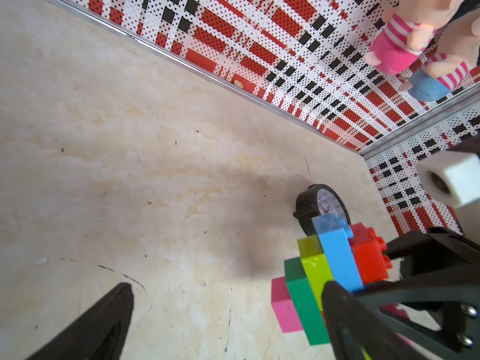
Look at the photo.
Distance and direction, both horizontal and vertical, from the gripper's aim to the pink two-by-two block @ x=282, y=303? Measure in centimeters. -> right 5.1 cm and down 9.0 cm
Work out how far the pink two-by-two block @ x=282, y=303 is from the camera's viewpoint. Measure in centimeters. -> 18.4 cm
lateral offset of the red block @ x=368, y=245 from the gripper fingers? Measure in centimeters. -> right 10.8 cm
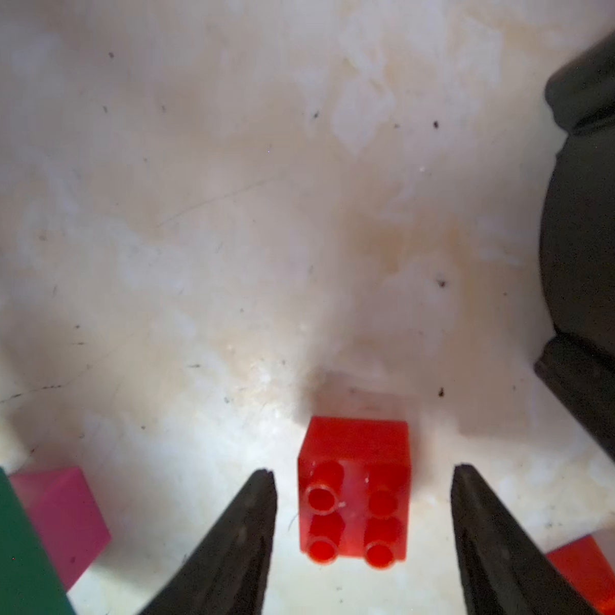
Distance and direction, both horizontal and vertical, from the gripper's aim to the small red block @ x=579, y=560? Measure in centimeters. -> right 7.1 cm and down 3.2 cm
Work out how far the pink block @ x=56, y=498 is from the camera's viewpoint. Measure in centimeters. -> 11.7 cm
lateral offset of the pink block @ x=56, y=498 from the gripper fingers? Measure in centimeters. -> left 10.3 cm
